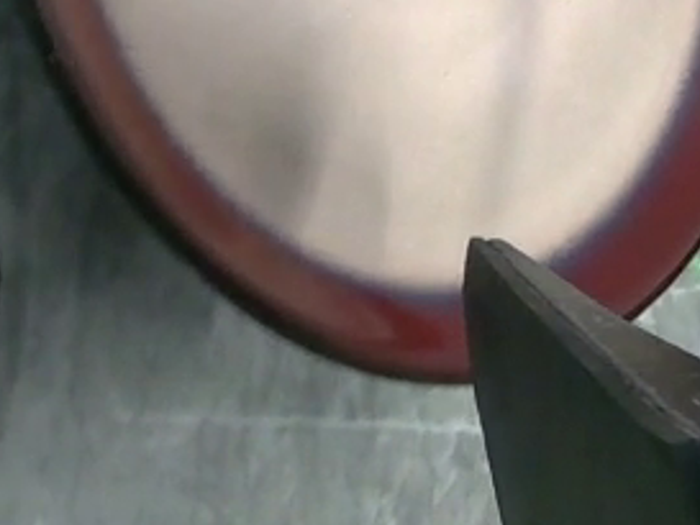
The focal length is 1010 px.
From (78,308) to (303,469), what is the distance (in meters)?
0.057

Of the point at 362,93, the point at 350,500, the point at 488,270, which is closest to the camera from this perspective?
the point at 488,270

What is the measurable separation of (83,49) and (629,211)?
136 mm

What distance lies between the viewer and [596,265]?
0.717ft

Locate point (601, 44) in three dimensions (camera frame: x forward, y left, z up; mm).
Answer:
(222, -55, 48)

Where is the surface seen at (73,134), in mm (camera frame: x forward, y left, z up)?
(159, 45, 21)

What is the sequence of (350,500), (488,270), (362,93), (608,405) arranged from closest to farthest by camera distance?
(608,405), (488,270), (362,93), (350,500)

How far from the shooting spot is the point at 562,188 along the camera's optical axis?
0.713ft

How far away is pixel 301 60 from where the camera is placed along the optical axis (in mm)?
172

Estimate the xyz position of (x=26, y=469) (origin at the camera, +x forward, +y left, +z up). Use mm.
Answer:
(160, 51, -33)

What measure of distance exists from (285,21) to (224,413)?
71 millimetres

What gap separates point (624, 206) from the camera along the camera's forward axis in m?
0.227

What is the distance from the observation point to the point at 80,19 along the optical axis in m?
0.137

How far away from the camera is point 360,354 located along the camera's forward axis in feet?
0.566

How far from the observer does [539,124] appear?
0.696 ft

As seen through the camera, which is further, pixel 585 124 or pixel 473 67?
pixel 585 124

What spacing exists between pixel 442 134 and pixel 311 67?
0.034 m

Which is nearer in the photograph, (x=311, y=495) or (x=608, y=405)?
(x=608, y=405)

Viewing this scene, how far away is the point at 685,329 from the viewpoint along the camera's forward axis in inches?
10.69

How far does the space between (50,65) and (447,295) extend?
9.3 cm

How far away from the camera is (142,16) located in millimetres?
151

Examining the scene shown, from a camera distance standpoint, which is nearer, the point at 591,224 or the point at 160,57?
the point at 160,57

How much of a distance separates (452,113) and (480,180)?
0.015 metres
